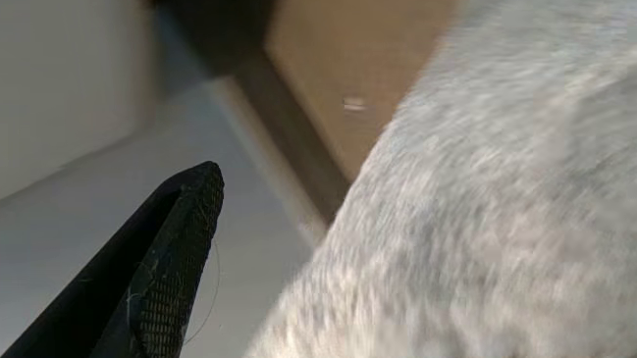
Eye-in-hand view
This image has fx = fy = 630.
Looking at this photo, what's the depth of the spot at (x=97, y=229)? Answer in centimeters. About 67.7 cm.
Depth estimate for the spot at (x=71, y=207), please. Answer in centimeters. About 68.3 cm.
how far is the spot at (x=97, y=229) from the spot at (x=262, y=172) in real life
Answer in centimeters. About 17.5 cm.
